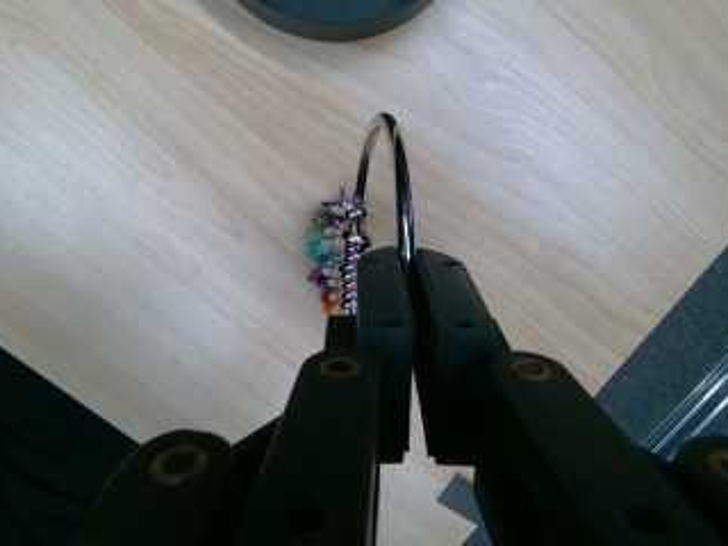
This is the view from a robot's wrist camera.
Point (453, 98) is less than 700 millimetres from camera, true? Answer yes or no. Yes.
Which sits in front relative to the camera, point (312, 392) or the spot at pixel (333, 258)? Point (312, 392).
Of point (153, 458) and point (601, 246), which lies nearer to the camera? Point (153, 458).
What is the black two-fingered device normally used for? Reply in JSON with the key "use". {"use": "gripping and holding objects"}
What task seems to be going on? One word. Grasping
Please verify whether the lens is less than 600 millimetres from point (701, 246). Answer yes or no. Yes.
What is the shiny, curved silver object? It is a metal ring with small colorful pieces attached to it.
